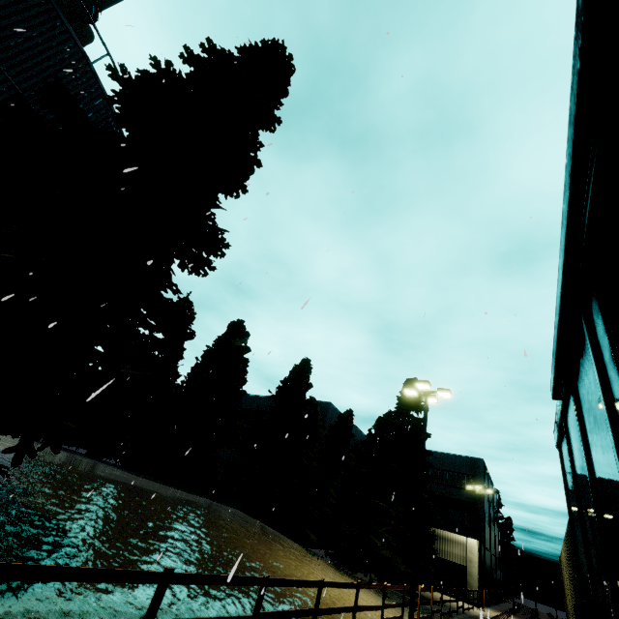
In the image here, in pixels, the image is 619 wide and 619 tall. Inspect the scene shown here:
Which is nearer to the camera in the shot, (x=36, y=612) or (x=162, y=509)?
(x=36, y=612)

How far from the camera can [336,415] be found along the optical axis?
1655 inches

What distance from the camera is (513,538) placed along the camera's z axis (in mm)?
78000

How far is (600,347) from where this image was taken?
7.75 ft

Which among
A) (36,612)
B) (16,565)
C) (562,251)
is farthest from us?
(36,612)

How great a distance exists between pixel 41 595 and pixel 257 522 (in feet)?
61.2

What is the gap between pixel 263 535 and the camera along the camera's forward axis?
17.2 m

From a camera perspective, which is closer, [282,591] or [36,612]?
[36,612]

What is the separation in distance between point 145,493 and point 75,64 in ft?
55.4

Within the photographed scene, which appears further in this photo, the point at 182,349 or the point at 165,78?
the point at 182,349

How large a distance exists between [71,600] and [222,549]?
7365 mm

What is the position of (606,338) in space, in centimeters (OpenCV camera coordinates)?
(209, 20, 217)

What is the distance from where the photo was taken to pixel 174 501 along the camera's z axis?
14570mm

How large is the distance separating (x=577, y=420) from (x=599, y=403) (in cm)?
90

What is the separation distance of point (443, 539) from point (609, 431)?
135ft

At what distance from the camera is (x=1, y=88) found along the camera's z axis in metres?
9.06

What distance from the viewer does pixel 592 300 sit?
2.46 m

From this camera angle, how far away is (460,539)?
1282 inches

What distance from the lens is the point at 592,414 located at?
111 inches

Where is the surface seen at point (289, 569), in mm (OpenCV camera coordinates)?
(-811, 10619, 12656)

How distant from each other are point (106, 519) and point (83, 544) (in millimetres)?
2268

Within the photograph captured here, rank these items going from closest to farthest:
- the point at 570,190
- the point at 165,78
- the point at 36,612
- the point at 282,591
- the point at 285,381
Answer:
the point at 570,190, the point at 36,612, the point at 165,78, the point at 282,591, the point at 285,381

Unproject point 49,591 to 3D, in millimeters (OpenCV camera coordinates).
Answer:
(-4008, 4352, 4777)
